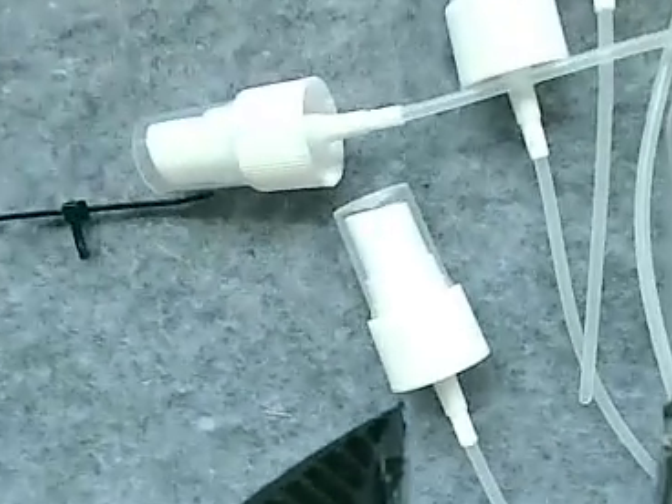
How far away from the viewer does the point at (72, 52) sit? Use a full sentence.
Answer:
Measured from the camera, the point at (72, 52) is 208 millimetres away.
Work out how far the point at (72, 52) is from the point at (609, 402). Use a full sentence.
Answer:
A string stretched from the point at (72, 52) to the point at (609, 402) would measure 151 millimetres.
Does the camera see the point at (661, 420) at a greater distance than the point at (123, 384)? (Y/N)
Answer:
N
What distance is the point at (252, 271) from the camera at? Use a full sentence.
Answer:
Relative to the camera, the point at (252, 271) sits at a depth of 202 millimetres.
What's the distance from my viewpoint to the point at (472, 75)? Use a full sentence.
Answer:
The camera sees the point at (472, 75) at a depth of 169 millimetres.
From this vantage point, how far off is the point at (609, 402)? Use a full sentence.
Answer:
The distance from the camera to the point at (609, 402) is 182 millimetres.
Let me know the depth of the point at (362, 304). Use a full sentence.
Answer:
In this image, the depth of the point at (362, 304) is roughly 195 millimetres.
